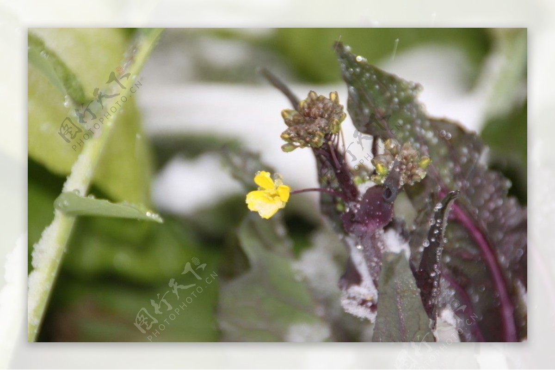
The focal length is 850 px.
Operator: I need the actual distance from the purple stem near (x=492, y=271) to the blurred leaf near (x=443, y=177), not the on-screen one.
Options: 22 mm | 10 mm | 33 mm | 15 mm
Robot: 33 mm
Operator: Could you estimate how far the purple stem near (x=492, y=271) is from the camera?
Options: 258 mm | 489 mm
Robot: 258 mm
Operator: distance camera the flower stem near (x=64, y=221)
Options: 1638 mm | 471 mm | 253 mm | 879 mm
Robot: 253 mm
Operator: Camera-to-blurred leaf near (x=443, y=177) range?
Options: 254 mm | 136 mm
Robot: 254 mm
